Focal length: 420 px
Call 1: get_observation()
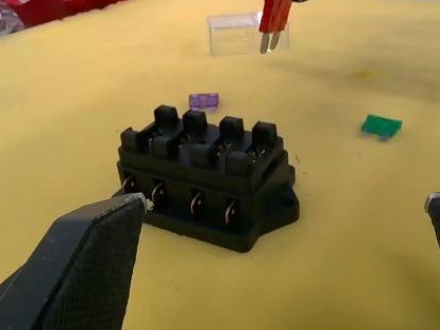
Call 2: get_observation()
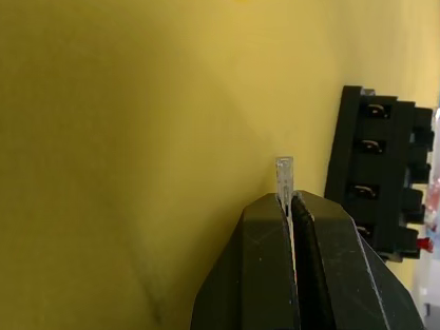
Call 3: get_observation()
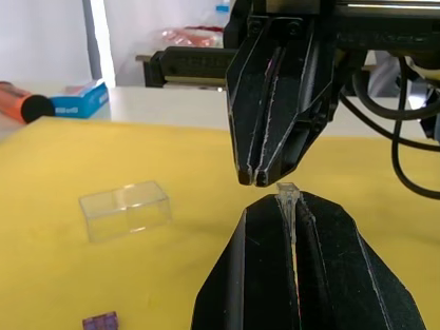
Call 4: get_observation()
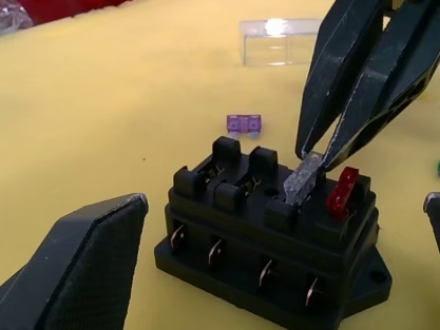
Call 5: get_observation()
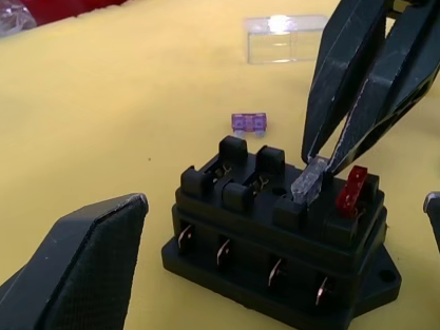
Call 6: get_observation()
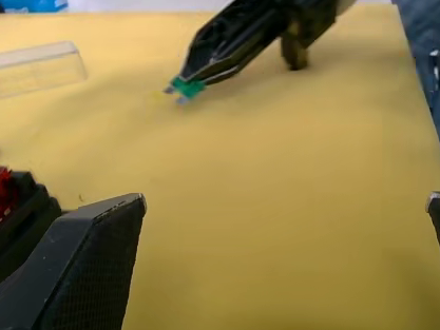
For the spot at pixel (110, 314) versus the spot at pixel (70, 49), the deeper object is the spot at pixel (70, 49).
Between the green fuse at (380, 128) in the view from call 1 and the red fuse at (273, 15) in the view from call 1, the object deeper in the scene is the green fuse.
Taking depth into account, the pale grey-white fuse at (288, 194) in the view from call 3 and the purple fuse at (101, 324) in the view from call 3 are seven inches apart.
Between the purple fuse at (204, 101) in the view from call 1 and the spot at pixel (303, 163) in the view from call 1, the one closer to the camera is the spot at pixel (303, 163) in the view from call 1.
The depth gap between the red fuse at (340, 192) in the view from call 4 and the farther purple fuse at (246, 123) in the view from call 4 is four inches.
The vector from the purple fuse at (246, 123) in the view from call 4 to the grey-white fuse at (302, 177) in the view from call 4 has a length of four inches.
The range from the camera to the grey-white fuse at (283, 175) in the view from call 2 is four inches.
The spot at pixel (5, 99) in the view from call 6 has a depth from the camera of twelve inches.
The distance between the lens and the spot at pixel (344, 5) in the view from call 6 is ten inches.
